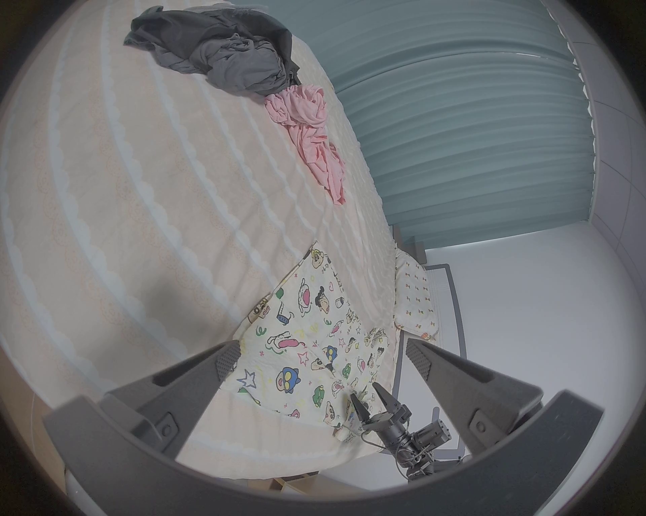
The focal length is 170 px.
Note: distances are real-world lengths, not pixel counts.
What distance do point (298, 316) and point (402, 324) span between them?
92.6 centimetres

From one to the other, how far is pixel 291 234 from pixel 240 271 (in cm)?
12.8

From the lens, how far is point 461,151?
98.8 cm

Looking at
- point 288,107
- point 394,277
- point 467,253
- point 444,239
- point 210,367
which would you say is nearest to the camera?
point 210,367

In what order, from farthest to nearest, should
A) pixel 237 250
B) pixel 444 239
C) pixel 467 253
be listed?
pixel 444 239
pixel 467 253
pixel 237 250

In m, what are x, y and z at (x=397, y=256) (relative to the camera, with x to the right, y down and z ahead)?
(0.601, -0.017, 1.321)

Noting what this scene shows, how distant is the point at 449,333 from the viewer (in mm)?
982

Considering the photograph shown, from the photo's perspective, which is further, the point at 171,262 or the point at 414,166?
the point at 414,166

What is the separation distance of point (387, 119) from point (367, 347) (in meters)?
1.476

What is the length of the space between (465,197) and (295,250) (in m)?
1.671

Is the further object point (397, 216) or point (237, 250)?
point (397, 216)

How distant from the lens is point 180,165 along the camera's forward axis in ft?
0.520

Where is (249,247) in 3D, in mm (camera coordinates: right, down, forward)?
(-104, -16, 237)

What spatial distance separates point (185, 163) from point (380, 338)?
27.87 inches

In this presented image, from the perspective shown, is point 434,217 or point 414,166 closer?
point 414,166

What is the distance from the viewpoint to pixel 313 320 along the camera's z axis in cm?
32.4

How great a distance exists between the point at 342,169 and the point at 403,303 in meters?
0.870

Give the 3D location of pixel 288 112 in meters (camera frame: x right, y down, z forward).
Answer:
(-0.075, -0.334, 0.321)

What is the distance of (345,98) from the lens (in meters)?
1.020

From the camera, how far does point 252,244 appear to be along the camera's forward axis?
0.243 meters

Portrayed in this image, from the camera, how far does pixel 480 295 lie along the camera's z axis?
1062mm

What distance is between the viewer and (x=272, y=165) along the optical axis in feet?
0.989

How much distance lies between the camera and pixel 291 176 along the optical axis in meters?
0.347
